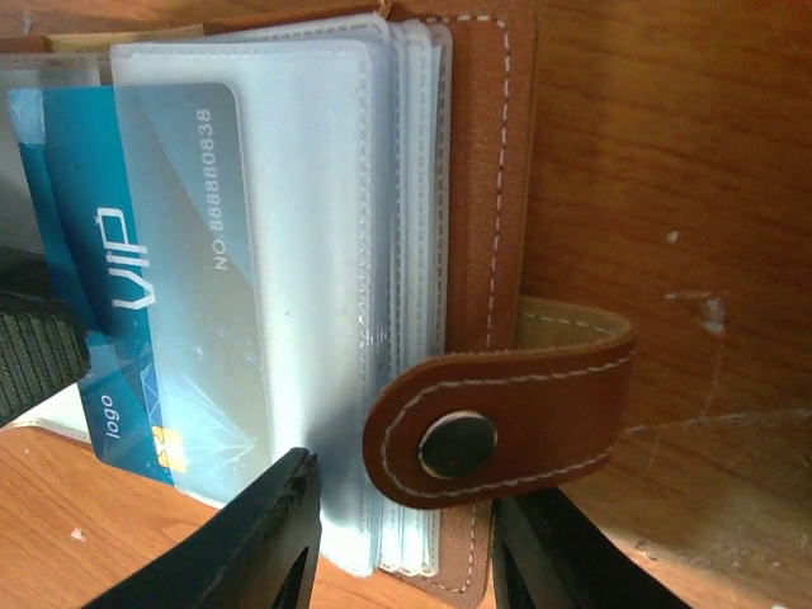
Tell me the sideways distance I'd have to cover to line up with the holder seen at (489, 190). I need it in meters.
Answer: Probably 0.011 meters right.
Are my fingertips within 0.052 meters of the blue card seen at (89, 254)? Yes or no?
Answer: No
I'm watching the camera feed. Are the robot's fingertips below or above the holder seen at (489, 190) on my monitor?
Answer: The robot's fingertips appear below the holder seen at (489, 190) in the image.
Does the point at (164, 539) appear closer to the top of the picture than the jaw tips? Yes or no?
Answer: No.
